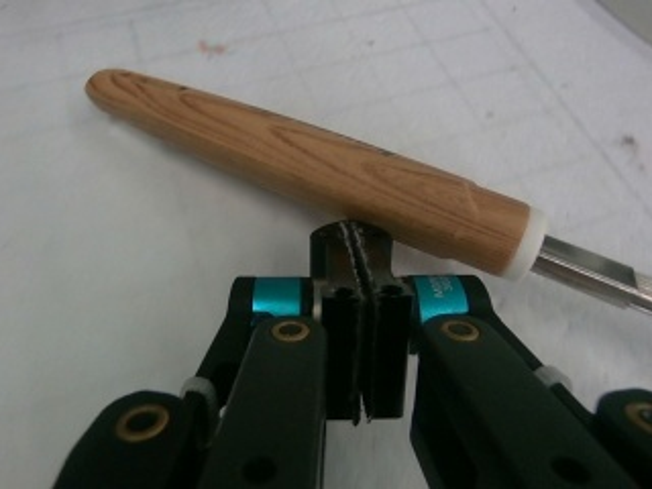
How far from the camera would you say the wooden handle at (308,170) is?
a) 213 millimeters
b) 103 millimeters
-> b
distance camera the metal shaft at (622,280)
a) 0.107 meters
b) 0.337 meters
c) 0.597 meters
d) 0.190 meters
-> a
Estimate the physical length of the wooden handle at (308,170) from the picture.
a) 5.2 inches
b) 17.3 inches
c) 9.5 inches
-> a
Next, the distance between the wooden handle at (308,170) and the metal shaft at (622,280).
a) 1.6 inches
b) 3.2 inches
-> b
